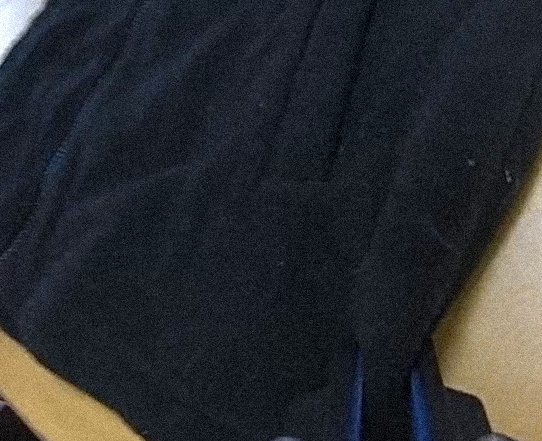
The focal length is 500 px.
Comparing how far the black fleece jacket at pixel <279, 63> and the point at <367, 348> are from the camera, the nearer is the point at <367, 348>.
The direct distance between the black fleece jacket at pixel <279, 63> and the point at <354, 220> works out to 8.2 cm.
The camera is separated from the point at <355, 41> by 18.7 cm.
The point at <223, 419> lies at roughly 15.3 cm from the camera.
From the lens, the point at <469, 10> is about 17.0 cm away.
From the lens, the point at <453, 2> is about 17.6 cm away.
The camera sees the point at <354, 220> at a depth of 15.6 cm.
